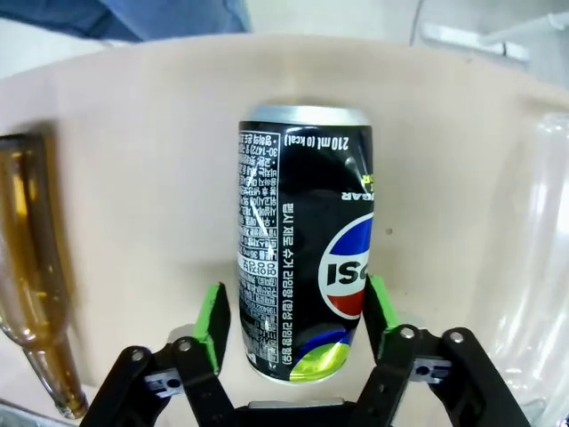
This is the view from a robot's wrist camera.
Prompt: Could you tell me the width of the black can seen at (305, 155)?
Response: 2.0 in.

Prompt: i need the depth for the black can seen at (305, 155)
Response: 4.3 in.

